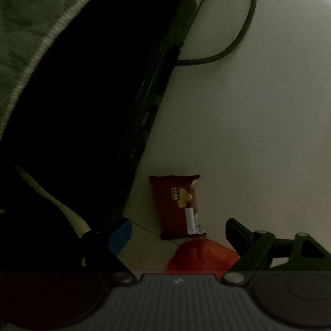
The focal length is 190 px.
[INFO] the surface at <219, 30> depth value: 14.6 cm
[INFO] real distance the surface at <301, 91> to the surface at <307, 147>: 5.5 cm
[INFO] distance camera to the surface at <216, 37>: 14.9 cm
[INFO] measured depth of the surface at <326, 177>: 13.8 cm
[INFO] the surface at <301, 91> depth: 13.5 cm
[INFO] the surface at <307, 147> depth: 14.2 cm
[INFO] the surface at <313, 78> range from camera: 12.9 cm
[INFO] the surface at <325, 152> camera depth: 13.6 cm
